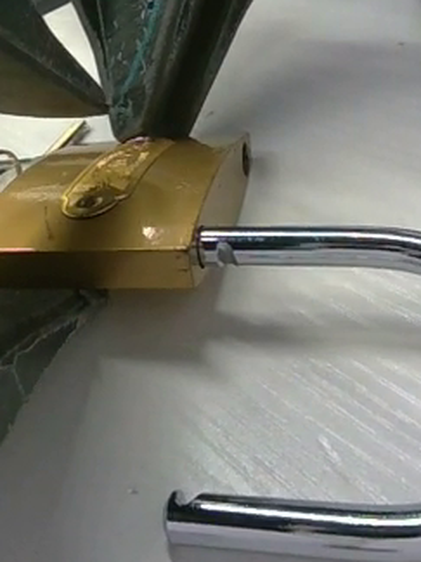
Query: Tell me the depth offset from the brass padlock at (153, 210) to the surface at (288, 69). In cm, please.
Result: The surface at (288, 69) sits 8.2 cm further back.
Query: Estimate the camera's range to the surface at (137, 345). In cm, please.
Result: It's about 13.8 cm away.
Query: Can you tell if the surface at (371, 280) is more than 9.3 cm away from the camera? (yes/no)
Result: yes
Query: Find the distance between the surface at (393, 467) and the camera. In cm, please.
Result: 11.0 cm, roughly.
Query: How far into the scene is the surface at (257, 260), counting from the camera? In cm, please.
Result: I'd say 12.7 cm.
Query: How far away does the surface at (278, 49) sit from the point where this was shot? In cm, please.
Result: About 23.1 cm.
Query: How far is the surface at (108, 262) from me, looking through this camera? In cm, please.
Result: Looks like 12.8 cm.
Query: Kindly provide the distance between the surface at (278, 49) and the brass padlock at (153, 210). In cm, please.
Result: That's roughly 12.3 cm.
